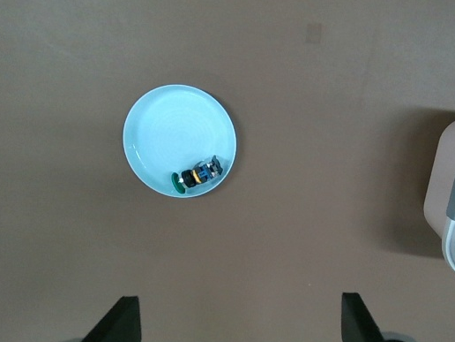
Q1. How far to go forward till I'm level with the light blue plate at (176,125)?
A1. Roughly 413 mm.

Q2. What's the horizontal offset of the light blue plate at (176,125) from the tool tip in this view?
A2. Left by 136 mm.

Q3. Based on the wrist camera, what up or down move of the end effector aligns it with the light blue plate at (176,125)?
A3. Up by 102 mm.

